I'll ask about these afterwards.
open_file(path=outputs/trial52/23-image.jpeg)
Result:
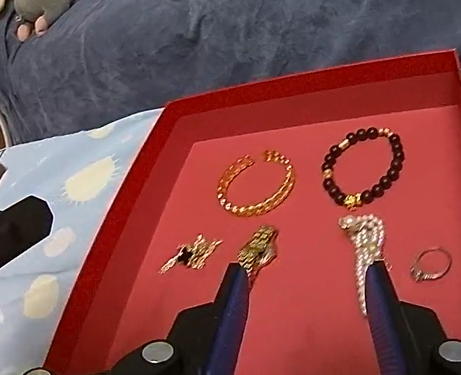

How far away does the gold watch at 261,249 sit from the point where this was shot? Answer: 0.262 m.
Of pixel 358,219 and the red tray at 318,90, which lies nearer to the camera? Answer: Pixel 358,219.
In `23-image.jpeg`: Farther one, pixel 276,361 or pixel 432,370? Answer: Pixel 276,361.
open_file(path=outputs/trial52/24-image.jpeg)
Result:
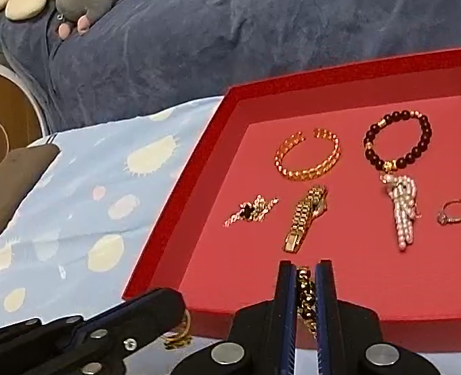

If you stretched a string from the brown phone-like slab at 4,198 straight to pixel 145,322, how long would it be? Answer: 0.506 m.
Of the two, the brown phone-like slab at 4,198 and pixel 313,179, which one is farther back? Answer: The brown phone-like slab at 4,198.
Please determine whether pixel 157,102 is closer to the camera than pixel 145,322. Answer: No.
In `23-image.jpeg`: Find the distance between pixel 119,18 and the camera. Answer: 0.897 m.
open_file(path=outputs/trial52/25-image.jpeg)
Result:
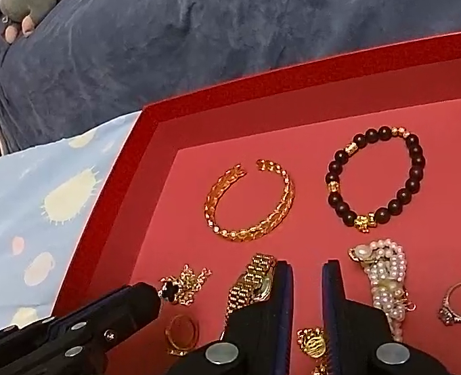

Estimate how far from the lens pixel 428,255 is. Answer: 0.182 m.
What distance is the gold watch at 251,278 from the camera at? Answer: 0.219 m.
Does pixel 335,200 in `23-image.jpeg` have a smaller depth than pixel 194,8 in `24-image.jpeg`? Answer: Yes.
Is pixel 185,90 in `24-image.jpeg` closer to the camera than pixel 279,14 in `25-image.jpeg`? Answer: No.
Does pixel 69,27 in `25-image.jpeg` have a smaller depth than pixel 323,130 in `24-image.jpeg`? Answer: No.
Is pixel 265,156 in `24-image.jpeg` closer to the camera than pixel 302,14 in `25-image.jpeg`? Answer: Yes.
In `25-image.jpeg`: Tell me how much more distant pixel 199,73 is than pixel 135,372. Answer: 0.610 m.
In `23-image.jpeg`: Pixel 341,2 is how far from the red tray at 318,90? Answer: 0.472 m.
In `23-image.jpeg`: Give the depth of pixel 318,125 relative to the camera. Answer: 0.323 m.
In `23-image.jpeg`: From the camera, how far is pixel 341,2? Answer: 0.676 m.
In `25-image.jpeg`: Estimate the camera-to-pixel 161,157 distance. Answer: 0.318 m.
